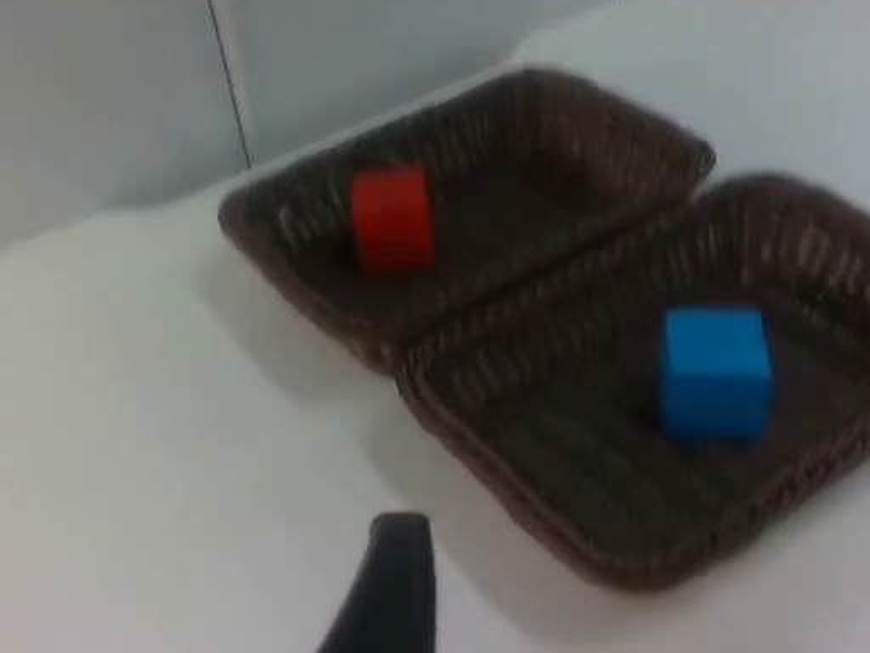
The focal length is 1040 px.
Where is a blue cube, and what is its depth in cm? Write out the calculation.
Position in the image: (714, 357)
Edge pixels: (713, 437), (717, 307)
Size in the image = √((717 − 713)² + (437 − 307)²) = 130 px
Physical size ≈ 6.8 cm
Distance = focal length × physical size / size in the image = 1040 × 6.8 / 130 = 54.4 cm
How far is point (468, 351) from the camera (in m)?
0.57
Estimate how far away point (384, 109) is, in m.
0.92
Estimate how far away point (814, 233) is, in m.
0.62
